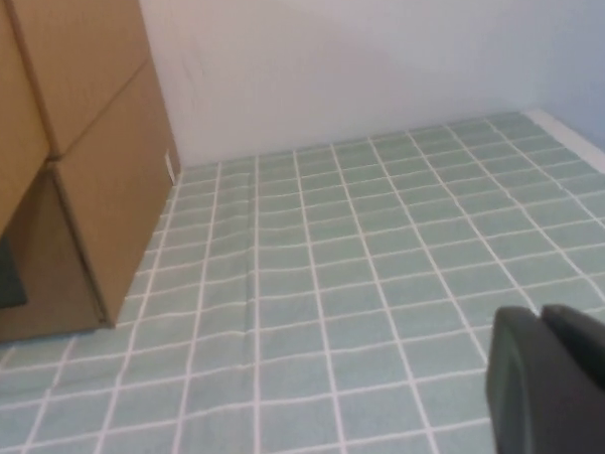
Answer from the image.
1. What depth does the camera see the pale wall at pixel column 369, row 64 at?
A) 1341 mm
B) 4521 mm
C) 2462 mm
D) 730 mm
D)
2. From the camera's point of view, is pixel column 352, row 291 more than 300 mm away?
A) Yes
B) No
A)
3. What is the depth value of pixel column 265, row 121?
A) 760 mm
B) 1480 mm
A)
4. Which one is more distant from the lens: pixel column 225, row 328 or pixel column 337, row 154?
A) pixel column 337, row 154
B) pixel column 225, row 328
A)
